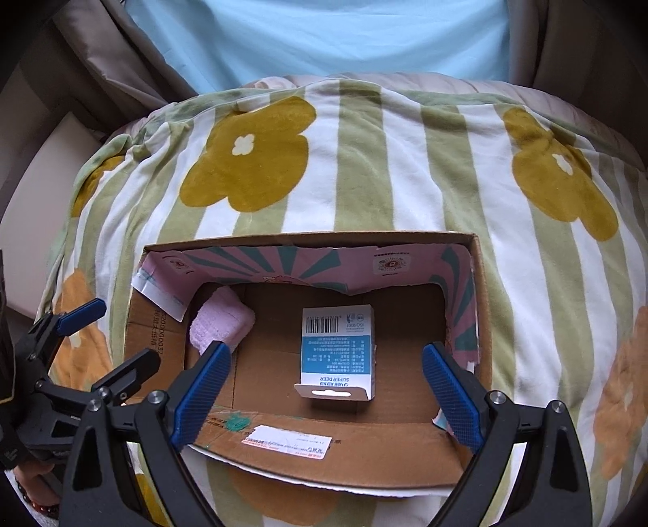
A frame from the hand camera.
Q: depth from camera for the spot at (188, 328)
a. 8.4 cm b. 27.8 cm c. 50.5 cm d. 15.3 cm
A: b
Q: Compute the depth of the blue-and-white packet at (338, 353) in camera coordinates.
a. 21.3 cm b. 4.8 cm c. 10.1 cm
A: a
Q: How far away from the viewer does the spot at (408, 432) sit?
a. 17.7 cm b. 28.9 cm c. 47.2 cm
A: a
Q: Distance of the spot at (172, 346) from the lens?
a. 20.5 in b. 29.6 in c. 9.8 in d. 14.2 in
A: c
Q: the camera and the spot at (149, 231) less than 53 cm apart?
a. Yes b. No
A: a
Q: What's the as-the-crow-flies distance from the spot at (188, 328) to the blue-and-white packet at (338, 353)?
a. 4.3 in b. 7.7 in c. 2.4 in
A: b
